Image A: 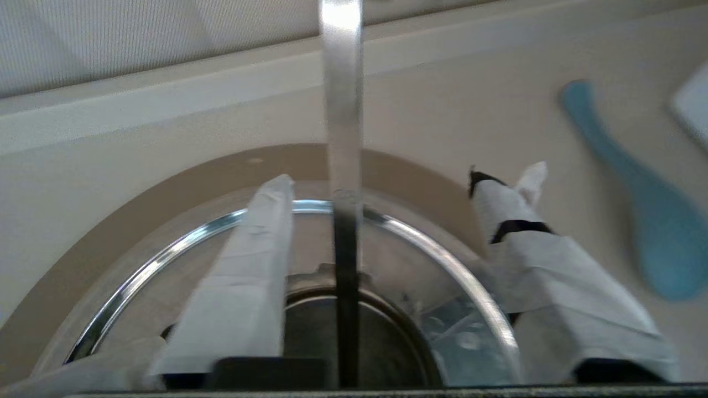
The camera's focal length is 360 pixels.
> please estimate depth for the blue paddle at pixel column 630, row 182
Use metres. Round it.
about 0.22 meters
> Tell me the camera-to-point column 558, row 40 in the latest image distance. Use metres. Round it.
about 0.27 meters
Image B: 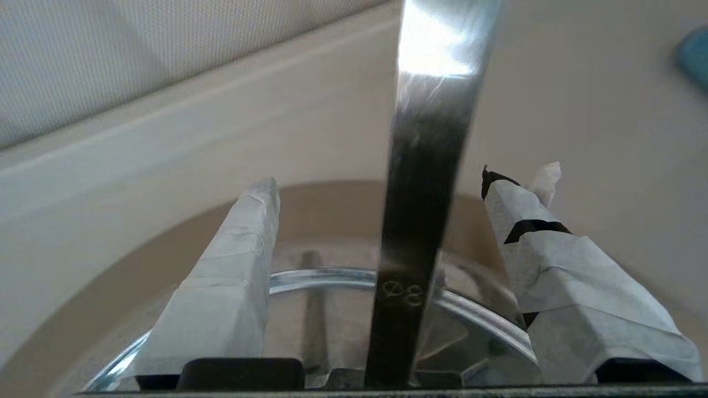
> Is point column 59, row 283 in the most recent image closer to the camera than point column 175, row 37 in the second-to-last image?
yes
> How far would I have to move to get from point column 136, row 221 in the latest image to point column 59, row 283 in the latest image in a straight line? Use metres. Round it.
about 0.04 meters
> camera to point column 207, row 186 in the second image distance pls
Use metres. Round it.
about 0.18 meters
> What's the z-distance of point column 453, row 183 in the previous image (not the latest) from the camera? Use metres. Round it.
about 0.22 meters
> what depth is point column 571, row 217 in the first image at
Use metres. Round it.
about 0.22 meters
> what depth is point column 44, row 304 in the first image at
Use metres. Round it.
about 0.19 meters
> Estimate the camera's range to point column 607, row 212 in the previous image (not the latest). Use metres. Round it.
about 0.22 meters
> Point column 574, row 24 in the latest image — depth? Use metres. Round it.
about 0.18 meters
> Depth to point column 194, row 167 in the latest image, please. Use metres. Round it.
about 0.19 meters
